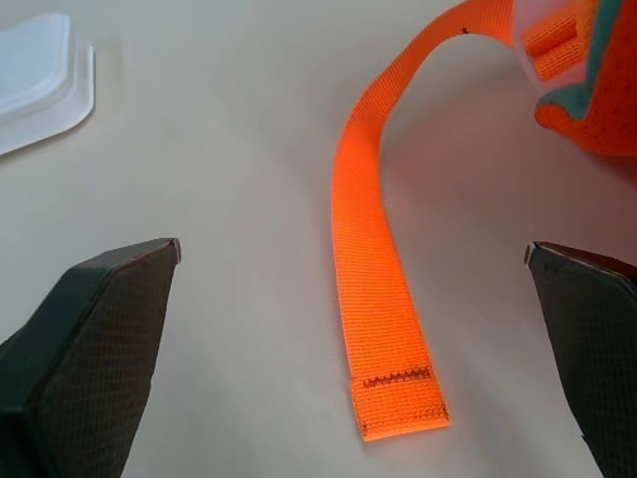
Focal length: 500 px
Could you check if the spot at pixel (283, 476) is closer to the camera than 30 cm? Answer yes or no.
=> yes
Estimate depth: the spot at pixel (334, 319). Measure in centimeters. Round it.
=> 15 cm
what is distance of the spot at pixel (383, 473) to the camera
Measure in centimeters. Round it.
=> 12 cm
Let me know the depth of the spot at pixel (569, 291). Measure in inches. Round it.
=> 3 in
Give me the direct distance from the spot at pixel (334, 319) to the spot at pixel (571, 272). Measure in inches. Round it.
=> 3 in
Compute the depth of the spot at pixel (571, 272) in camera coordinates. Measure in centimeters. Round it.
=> 8 cm
